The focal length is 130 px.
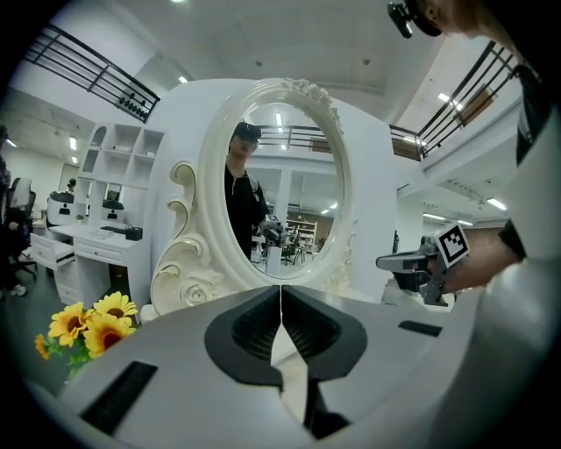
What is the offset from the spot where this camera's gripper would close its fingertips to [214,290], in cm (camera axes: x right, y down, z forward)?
(-13.8, 8.4, 12.3)

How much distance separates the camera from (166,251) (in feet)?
0.601

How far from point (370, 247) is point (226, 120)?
2.854 feet

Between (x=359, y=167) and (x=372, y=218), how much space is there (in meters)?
0.324

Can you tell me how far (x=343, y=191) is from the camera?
508mm

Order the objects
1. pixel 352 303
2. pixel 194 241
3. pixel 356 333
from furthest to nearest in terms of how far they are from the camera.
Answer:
pixel 194 241
pixel 352 303
pixel 356 333

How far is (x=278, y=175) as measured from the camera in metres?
2.947

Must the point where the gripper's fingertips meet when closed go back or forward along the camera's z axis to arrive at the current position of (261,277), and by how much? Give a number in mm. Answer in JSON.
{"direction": "forward", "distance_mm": 173}

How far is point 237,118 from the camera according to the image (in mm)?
228

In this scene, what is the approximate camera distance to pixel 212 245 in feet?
0.728

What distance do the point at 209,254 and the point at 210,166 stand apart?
160 millimetres

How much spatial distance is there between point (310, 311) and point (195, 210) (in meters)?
0.226

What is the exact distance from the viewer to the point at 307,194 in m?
2.943

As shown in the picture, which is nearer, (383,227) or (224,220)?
(224,220)

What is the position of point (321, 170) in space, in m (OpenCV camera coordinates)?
(0.959, -1.185, 2.845)

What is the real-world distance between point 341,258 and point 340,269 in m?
0.050

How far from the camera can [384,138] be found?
0.749 m

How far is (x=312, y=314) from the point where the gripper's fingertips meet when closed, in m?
0.042

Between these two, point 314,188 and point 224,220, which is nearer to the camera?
point 224,220

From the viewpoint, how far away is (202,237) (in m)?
0.215

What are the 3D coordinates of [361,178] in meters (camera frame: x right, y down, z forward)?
(0.506, -0.270, 0.718)

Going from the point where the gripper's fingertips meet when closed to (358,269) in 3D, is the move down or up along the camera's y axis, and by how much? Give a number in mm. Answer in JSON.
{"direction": "down", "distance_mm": 220}

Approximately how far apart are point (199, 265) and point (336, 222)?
48.6 centimetres

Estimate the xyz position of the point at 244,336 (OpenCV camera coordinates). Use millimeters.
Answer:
(-19, 65, 60)

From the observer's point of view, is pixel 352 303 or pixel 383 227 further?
pixel 383 227

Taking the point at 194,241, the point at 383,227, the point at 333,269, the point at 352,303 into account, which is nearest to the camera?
the point at 352,303

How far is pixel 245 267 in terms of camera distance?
258 millimetres
